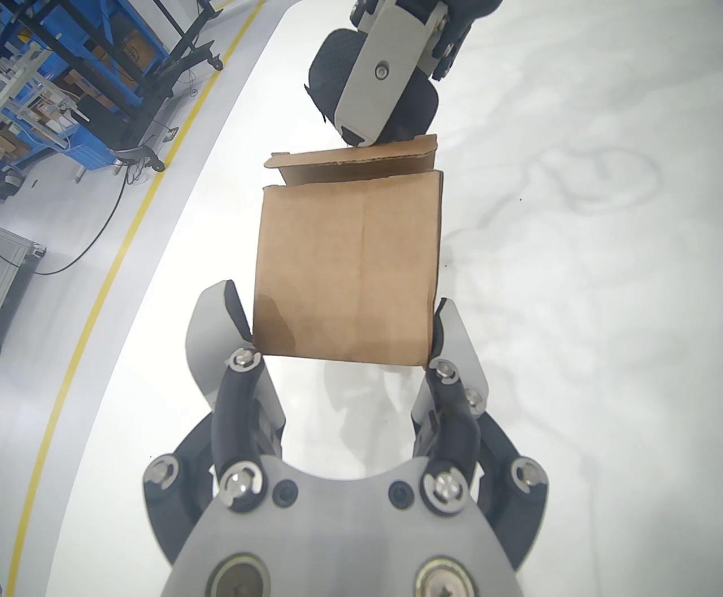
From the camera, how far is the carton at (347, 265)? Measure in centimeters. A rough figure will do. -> 12 cm
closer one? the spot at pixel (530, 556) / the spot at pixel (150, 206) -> the spot at pixel (530, 556)
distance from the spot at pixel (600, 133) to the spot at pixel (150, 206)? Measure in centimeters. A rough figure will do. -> 204 cm
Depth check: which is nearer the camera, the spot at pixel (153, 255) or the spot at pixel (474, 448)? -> the spot at pixel (474, 448)
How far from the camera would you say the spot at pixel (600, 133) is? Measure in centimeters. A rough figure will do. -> 20 cm
